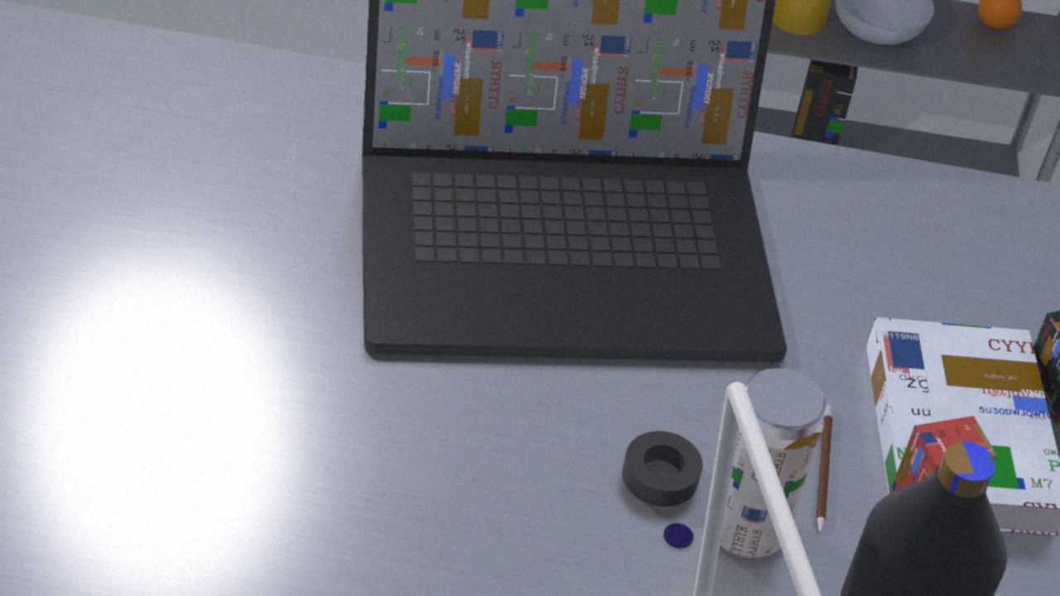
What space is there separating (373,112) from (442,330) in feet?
0.767

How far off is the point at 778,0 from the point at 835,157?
3.571 feet

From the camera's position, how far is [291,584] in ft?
4.587

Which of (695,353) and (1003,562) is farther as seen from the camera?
(695,353)

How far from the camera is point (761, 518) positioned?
142.0 centimetres

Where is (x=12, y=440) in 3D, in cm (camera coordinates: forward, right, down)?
(146.5, -39.1, 10.8)

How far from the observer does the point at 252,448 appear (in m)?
1.484

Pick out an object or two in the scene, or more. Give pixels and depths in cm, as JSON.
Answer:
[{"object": "coin", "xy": [678, 535], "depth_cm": 146.5}]

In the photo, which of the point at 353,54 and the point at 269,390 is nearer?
the point at 269,390

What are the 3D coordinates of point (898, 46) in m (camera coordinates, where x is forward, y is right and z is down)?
(2.866, 0.546, -0.372)

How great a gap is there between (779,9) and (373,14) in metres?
1.316

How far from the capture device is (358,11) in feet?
10.588

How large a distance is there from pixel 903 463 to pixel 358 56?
1957 mm

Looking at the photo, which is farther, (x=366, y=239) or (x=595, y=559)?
(x=366, y=239)

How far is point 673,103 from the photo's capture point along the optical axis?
67.69 inches

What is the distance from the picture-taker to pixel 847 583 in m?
1.221

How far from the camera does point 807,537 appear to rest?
4.854 feet

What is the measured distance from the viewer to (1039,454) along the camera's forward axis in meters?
1.521
